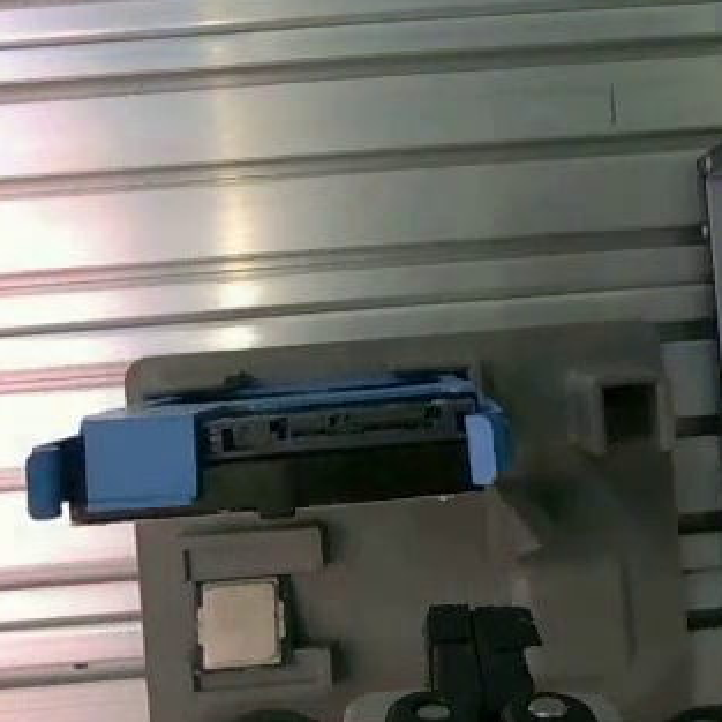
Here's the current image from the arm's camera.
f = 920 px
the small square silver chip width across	3.6cm
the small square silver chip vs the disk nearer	the disk
